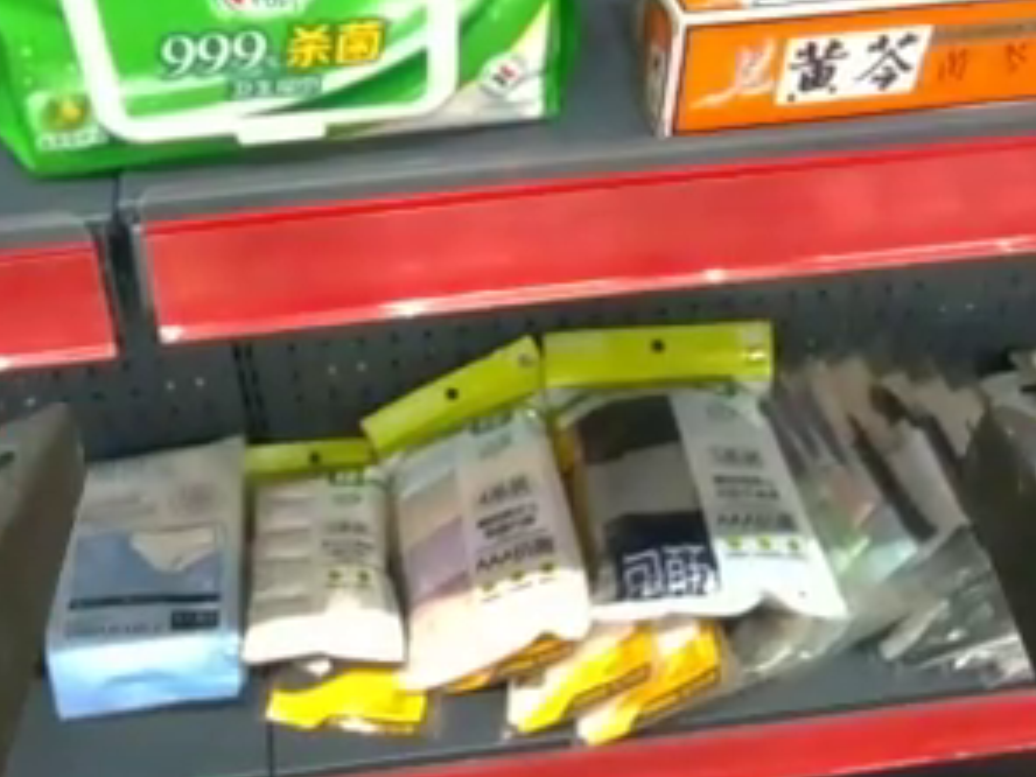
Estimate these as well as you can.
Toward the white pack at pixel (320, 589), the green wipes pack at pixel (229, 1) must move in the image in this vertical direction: down.
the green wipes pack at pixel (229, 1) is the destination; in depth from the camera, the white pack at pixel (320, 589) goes closer
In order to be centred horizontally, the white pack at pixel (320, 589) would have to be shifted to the right.
